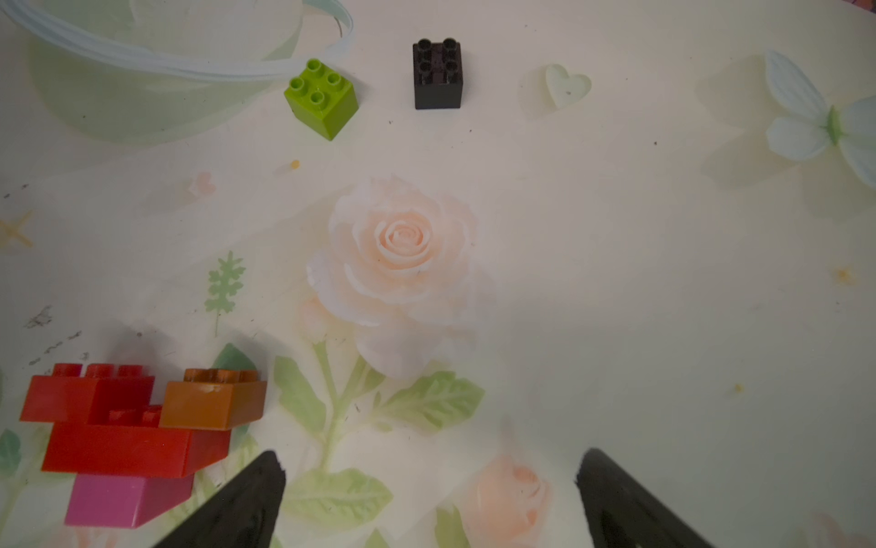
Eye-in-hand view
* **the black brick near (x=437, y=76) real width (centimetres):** 3.2
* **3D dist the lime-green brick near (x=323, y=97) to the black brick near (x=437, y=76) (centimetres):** 7.4
